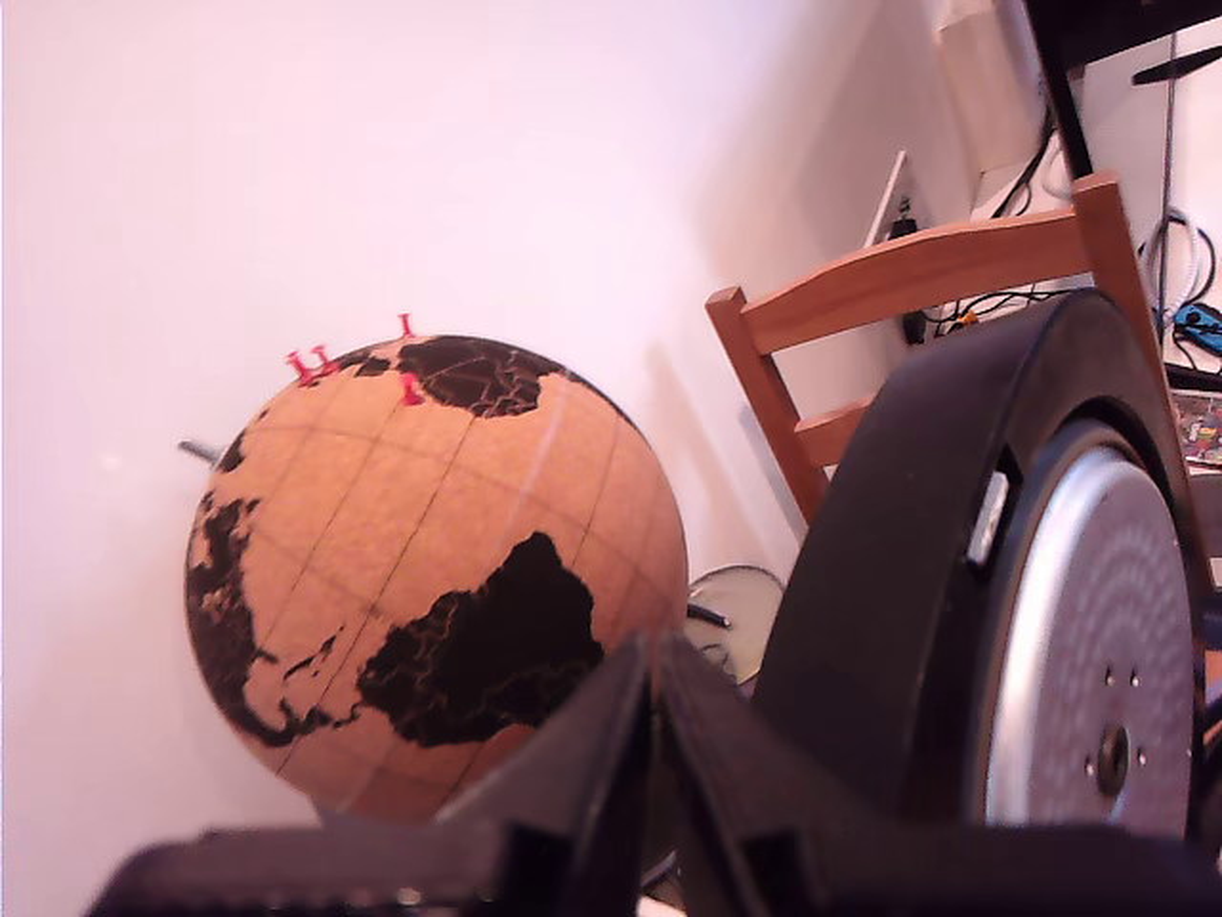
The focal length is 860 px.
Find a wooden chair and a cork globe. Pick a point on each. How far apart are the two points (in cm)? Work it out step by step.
Wooden chair: pixel (917, 274), depth ≈ 74.6 cm
Cork globe: pixel (432, 553), depth ≈ 33.7 cm
Difference across the image ≈ 38.2 cm
Depth difference = 74.6 - 33.7 = 40.9 cm
Straight-line distance = √(difference across the image² + depth difference²) = √(38.2² + 40.9²) = 56.0 cm
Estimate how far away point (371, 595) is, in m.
0.333
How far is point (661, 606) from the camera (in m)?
0.411
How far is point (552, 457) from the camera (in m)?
0.374
